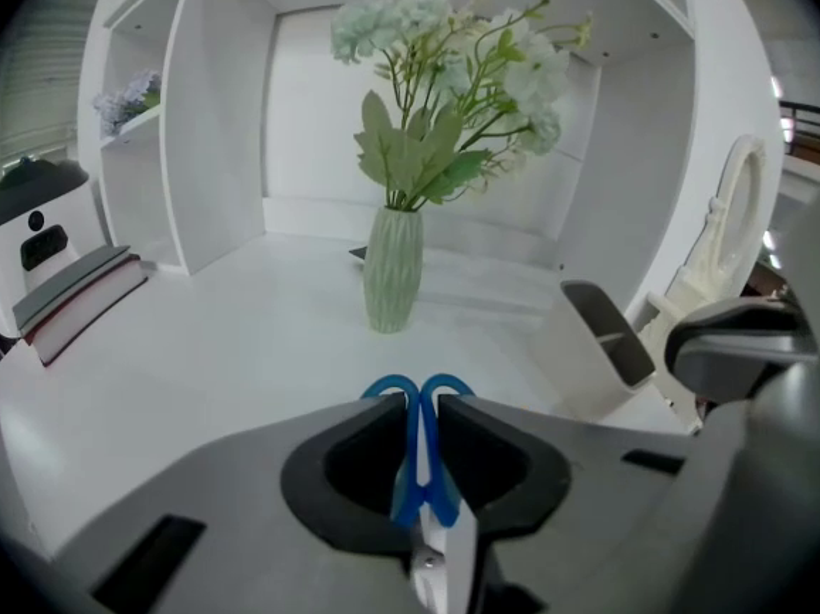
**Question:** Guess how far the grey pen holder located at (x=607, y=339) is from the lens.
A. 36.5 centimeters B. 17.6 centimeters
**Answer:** B.

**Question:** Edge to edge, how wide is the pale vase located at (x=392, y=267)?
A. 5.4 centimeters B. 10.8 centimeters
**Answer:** A.

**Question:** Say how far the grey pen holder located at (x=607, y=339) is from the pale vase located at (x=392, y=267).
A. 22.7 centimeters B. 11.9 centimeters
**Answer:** A.

